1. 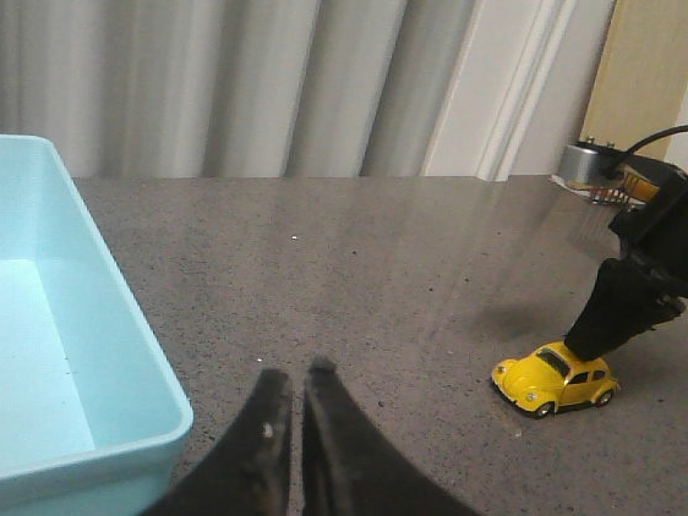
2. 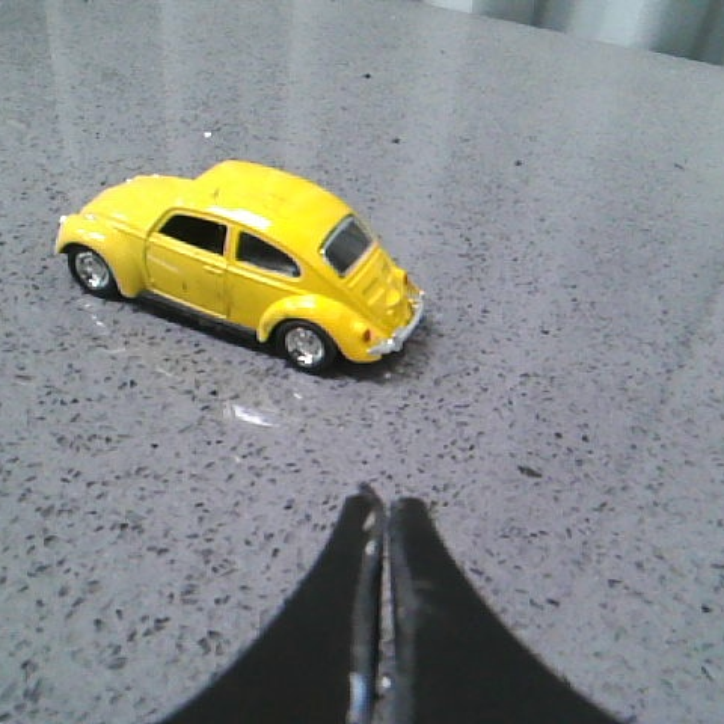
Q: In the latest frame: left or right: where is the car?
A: left
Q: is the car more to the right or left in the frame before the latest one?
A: right
